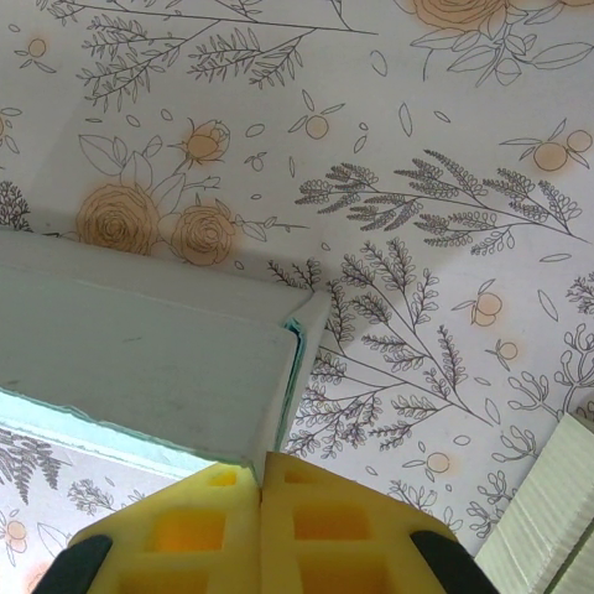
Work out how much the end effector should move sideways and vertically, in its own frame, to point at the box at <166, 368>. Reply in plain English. To center the box at <166, 368> on the tool axis, the gripper moves 18 millimetres left and 21 millimetres up.
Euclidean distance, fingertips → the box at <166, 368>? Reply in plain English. Measured at the fingertips, my distance to the box at <166, 368> is 28 millimetres.
